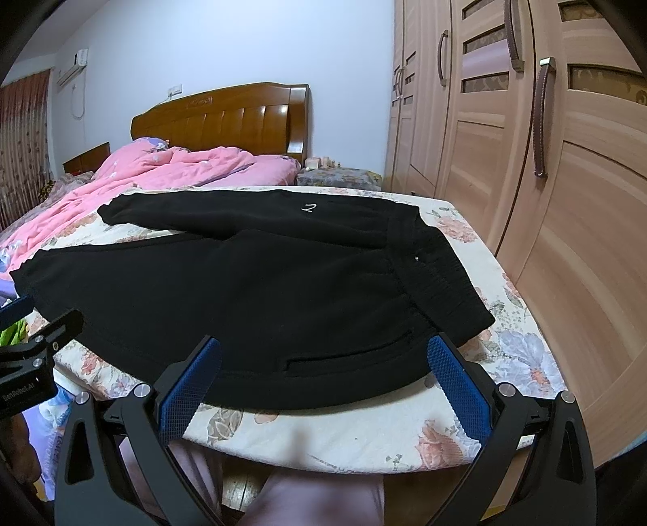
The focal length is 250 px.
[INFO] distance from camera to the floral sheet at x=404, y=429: 16.8 cm.
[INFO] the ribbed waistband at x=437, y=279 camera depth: 26.1 cm.
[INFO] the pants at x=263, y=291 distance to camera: 28.0 cm.
